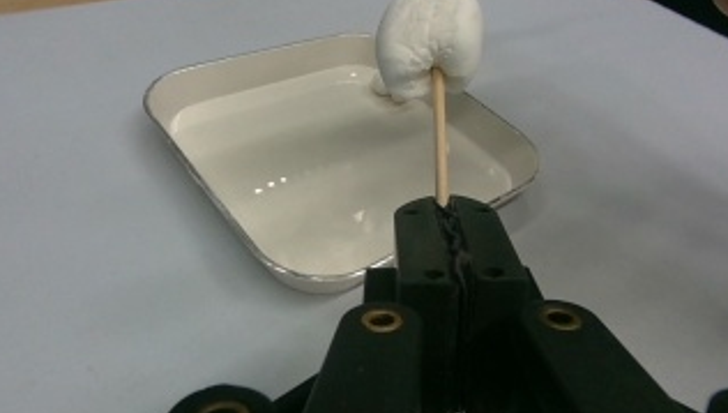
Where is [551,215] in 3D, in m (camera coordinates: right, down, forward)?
(0.093, 0.005, 0.241)

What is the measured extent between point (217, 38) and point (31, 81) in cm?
10.4

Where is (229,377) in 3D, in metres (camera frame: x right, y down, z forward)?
(-0.045, 0.057, 0.167)

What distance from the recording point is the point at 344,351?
2.58 inches

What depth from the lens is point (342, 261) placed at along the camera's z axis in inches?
8.11

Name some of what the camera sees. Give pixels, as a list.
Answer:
- skewer [441,144]

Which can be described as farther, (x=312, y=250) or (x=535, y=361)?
(x=312, y=250)

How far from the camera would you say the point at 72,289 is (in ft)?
0.61

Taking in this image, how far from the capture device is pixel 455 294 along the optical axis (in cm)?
7.7

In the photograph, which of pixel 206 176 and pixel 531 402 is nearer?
pixel 531 402

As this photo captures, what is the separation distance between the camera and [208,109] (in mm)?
265

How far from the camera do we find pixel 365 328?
0.230 ft

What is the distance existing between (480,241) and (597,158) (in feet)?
0.74

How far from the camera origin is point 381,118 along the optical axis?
0.915ft

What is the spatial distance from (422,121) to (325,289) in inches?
5.20

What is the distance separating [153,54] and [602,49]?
0.32 meters

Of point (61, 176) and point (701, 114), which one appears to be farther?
point (701, 114)

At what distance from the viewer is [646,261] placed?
227 mm
